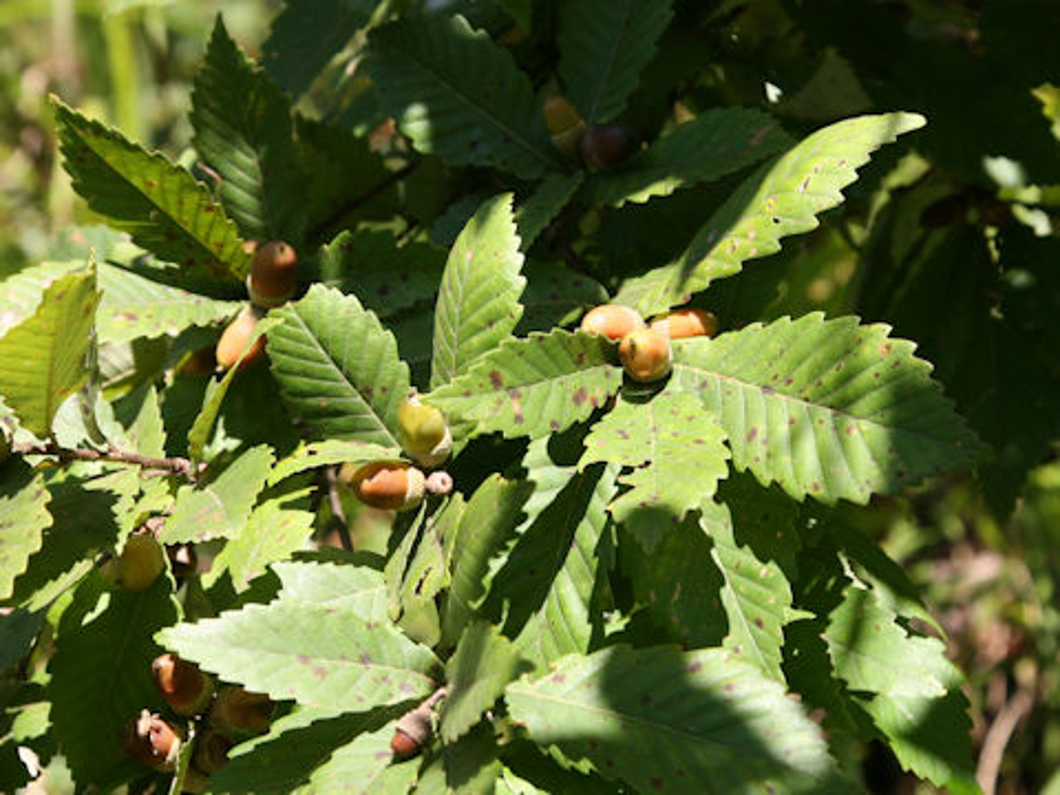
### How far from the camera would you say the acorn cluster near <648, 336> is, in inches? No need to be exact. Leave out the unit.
18

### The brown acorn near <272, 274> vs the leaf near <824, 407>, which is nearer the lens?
leaf

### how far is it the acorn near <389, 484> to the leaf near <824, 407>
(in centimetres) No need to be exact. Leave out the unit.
11

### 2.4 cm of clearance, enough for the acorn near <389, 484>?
Yep.

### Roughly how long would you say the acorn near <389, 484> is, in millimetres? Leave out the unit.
19

